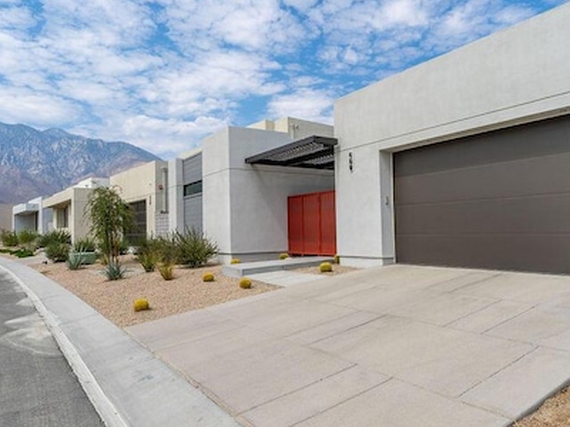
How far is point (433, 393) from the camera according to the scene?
13.3ft

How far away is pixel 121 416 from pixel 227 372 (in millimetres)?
1268

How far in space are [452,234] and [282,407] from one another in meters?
7.30

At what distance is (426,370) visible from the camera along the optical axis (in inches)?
181

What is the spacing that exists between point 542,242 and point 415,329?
13.7 ft

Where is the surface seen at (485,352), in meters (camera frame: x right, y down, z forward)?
(2.27, 1.57, 4.87)

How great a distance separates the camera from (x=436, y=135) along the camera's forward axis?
33.2ft

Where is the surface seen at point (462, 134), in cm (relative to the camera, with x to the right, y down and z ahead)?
(400, -178, 977)

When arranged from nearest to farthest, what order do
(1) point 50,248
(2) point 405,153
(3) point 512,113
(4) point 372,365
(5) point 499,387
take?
1. (5) point 499,387
2. (4) point 372,365
3. (3) point 512,113
4. (2) point 405,153
5. (1) point 50,248

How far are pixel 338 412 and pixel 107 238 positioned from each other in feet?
48.0

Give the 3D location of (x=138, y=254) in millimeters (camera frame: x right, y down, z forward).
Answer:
(-5686, 1594, 17336)

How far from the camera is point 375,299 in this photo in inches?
315

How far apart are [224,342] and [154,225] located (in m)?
18.4

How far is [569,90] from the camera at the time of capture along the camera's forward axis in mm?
7729

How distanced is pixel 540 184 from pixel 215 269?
9.99 meters

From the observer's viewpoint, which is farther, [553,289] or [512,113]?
[512,113]

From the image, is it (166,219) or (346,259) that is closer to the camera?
(346,259)

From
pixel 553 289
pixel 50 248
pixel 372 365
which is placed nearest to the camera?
pixel 372 365

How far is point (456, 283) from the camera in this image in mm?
8381

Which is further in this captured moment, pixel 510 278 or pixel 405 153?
pixel 405 153

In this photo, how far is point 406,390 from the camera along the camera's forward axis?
13.8ft

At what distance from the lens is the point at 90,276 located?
614 inches

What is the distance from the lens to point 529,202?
8.65m
